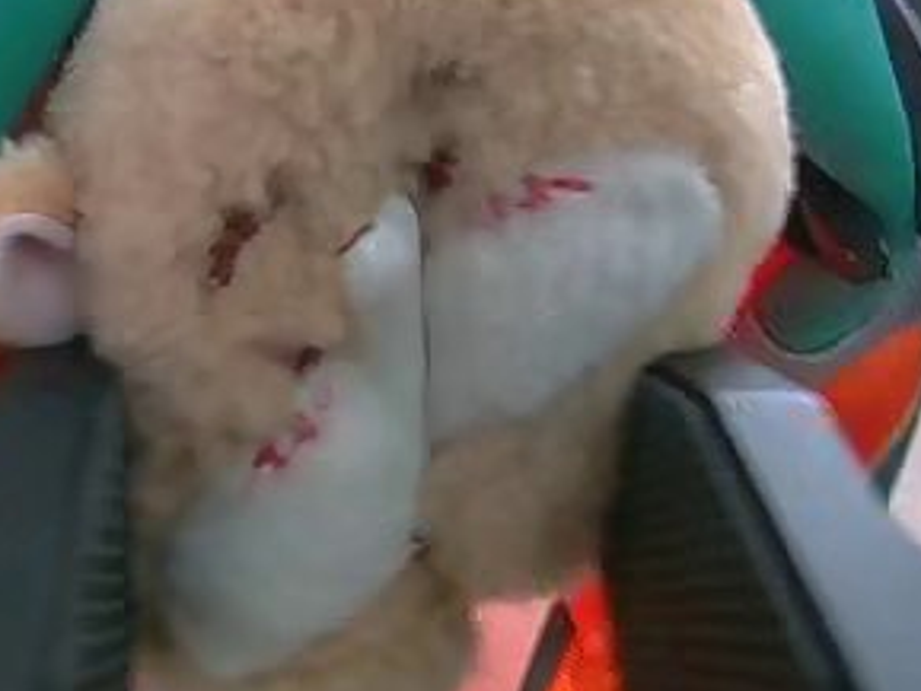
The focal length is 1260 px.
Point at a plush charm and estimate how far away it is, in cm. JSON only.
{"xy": [419, 138], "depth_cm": 8.3}
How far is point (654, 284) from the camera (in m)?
0.083
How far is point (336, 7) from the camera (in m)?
0.079
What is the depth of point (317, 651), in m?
0.092
